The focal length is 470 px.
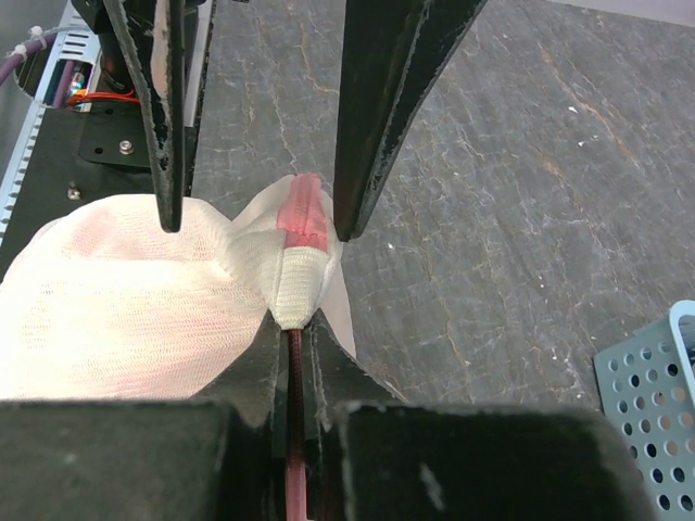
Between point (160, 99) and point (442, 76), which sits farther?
point (442, 76)

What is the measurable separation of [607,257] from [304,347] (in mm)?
409

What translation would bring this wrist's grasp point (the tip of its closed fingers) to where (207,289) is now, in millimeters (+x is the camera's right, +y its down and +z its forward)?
(-32, -7, 10)

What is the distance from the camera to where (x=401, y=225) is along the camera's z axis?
1.296 ft

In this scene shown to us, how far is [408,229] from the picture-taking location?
0.395 metres

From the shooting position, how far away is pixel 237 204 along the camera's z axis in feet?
1.189

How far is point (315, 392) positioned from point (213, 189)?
1.017ft

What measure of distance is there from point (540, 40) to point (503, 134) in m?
0.173

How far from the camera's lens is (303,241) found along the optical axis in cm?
13.2

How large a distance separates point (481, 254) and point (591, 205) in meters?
0.139

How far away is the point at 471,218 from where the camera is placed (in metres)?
0.417

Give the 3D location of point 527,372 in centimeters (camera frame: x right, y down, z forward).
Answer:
(13.3, 8.4, 36.4)

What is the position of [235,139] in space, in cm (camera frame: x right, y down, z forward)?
(-9.6, -10.2, 39.0)

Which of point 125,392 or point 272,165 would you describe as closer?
point 125,392

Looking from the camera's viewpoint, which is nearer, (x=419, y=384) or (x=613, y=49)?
(x=419, y=384)

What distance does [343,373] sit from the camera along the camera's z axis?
0.296 feet

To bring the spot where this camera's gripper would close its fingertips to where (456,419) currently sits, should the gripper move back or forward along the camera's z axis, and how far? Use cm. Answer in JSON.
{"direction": "back", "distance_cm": 11.4}

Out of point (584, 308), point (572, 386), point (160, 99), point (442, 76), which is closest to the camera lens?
point (160, 99)

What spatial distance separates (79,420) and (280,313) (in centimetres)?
9.0

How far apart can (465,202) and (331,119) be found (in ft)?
0.460

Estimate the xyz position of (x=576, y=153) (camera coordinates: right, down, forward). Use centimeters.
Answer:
(22.6, -10.7, 49.0)

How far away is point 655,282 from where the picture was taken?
1.441 ft

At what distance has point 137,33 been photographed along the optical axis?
88mm

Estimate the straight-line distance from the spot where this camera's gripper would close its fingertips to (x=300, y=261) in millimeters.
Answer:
28

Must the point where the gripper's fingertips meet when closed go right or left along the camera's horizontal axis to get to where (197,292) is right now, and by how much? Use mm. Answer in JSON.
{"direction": "left", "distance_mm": 36}

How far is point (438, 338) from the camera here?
35.7cm

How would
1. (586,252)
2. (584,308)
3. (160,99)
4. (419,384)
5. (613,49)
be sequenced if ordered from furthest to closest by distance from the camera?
1. (613,49)
2. (586,252)
3. (584,308)
4. (419,384)
5. (160,99)
